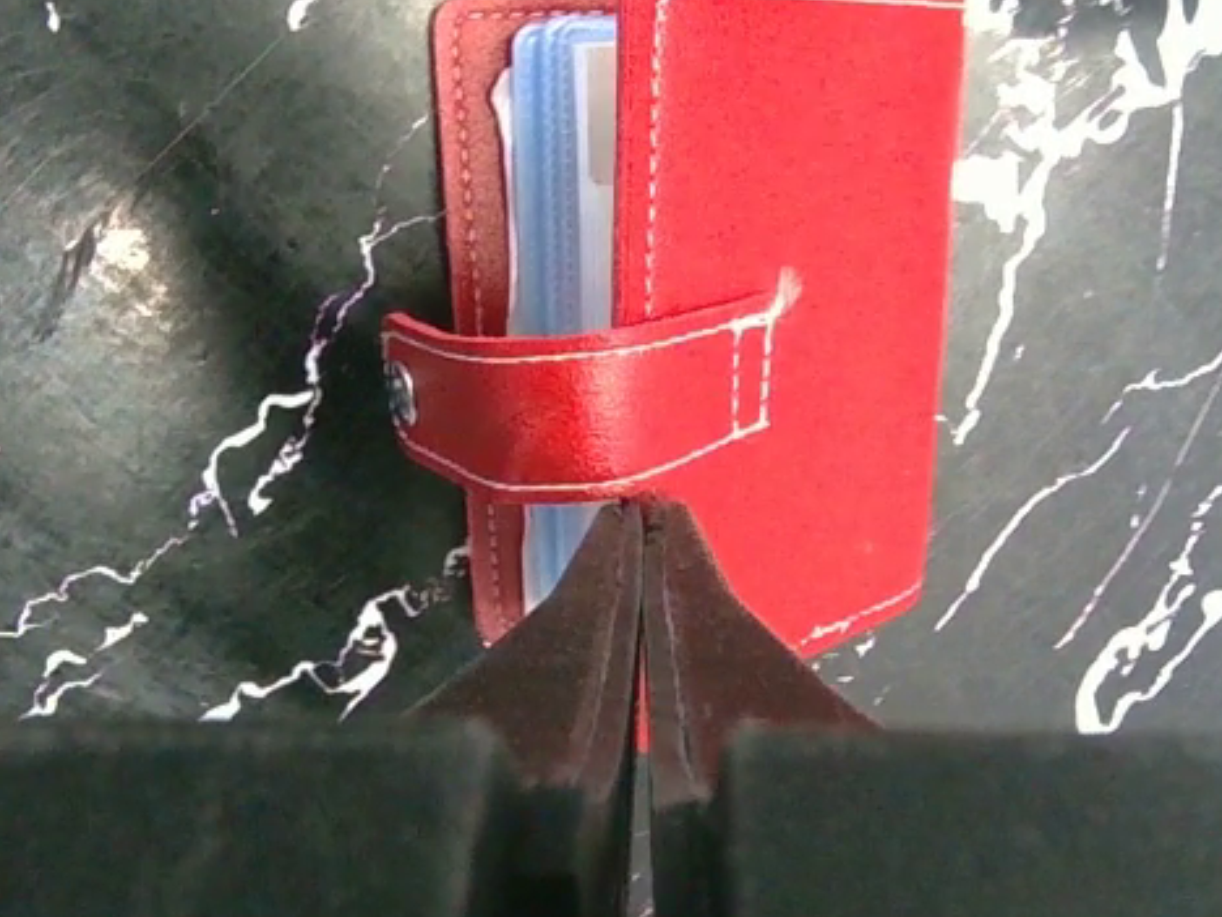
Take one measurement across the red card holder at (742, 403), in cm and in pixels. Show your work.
Physical span ≈ 7.7 cm
Opposite edges: (453, 294), (940, 328)
Apparent span = √((940 − 453)² + (328 − 294)²) = 488 px
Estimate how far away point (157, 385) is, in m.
0.171
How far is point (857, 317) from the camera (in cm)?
17.0
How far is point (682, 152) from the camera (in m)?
0.144
